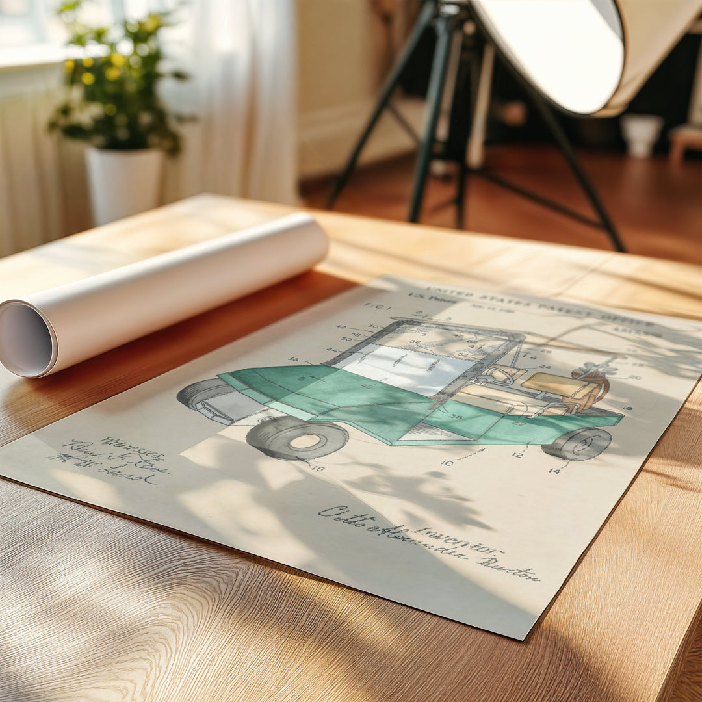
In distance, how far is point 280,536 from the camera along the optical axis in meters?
0.49

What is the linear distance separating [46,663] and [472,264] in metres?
0.77

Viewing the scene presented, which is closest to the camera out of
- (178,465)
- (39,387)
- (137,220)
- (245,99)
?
(178,465)

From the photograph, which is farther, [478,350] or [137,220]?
[137,220]

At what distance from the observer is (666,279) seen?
39.6 inches

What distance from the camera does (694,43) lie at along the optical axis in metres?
4.00

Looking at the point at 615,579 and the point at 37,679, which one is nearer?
the point at 37,679

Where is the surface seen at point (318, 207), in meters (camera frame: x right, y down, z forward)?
(-0.13, -0.56, 3.21)

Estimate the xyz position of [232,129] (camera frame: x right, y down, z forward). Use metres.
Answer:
(-0.40, -0.75, 2.79)

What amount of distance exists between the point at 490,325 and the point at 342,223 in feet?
1.45

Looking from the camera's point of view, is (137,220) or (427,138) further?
(427,138)

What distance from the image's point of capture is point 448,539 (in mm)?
490

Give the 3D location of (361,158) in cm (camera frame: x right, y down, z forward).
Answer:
(5, -88, 377)

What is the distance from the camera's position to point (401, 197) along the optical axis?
3381 mm

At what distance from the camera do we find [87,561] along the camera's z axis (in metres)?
0.48

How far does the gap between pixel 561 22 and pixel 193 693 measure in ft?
1.98

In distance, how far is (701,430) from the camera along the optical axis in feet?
2.10

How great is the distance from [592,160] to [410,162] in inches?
36.2

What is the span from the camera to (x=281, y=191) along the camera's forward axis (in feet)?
9.64

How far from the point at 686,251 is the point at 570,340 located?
218 centimetres

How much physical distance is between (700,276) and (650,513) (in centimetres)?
58

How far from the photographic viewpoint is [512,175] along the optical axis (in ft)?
12.4

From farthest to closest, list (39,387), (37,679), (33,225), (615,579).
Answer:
(33,225), (39,387), (615,579), (37,679)
